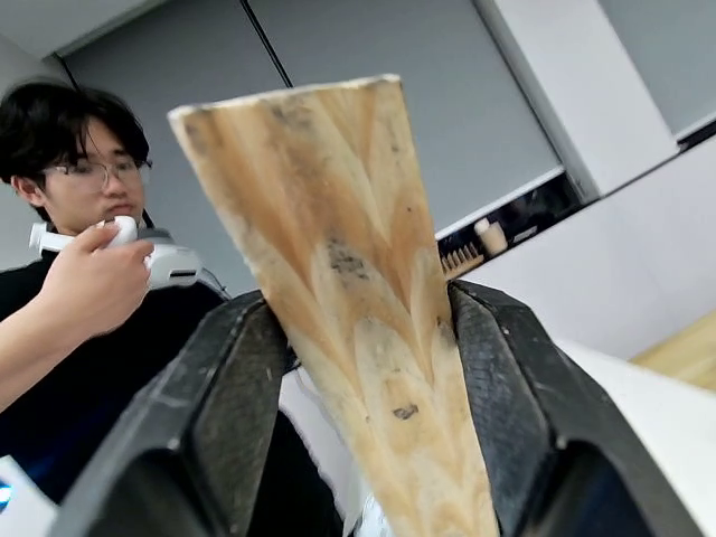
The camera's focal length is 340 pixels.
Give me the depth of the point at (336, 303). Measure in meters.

about 0.081m

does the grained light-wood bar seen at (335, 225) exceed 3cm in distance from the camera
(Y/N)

Y

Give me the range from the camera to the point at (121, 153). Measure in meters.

about 0.636m

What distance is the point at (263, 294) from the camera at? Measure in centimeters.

about 8.3cm

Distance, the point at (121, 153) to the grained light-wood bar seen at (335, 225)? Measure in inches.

about 29.7in

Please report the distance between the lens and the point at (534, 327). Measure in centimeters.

about 6.7cm

